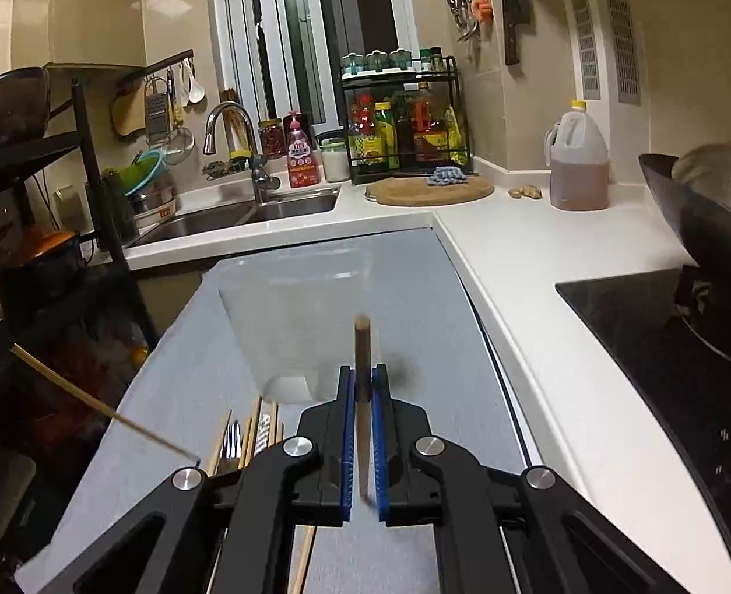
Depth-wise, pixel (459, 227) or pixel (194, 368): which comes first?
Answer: Pixel (194, 368).
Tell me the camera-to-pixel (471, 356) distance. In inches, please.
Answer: Approximately 15.9 inches.
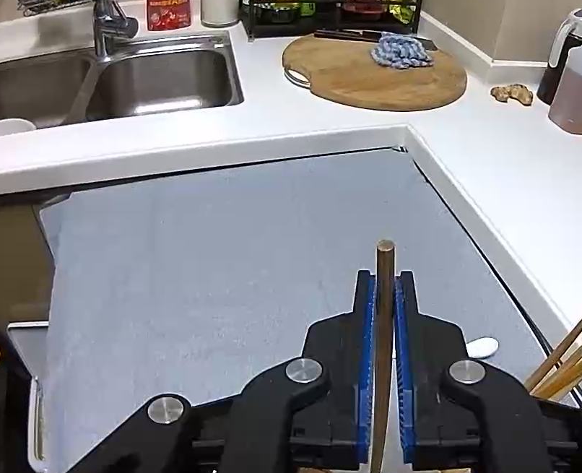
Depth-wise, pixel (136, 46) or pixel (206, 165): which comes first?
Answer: Pixel (206, 165).
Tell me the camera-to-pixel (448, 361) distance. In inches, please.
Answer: Approximately 3.3 inches.
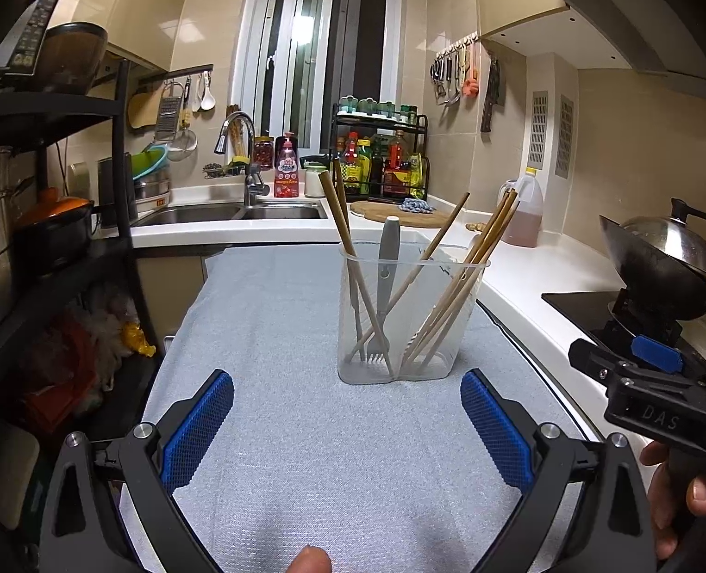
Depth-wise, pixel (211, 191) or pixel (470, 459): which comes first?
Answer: Pixel (470, 459).
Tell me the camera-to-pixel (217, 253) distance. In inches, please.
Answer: Approximately 26.9 inches.
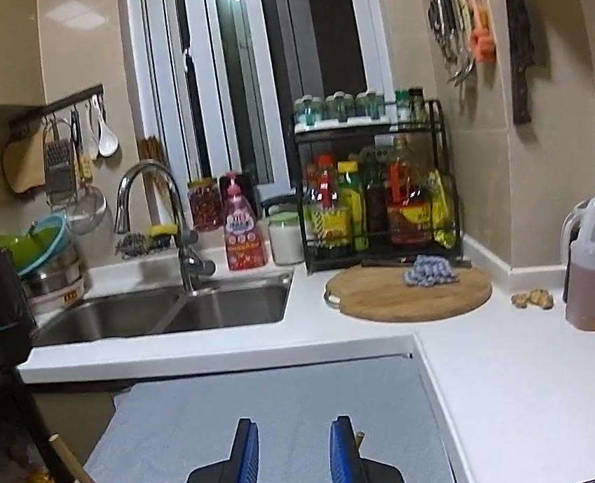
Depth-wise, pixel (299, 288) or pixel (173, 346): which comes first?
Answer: Pixel (173, 346).
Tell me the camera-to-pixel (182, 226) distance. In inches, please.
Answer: Approximately 44.3 inches.
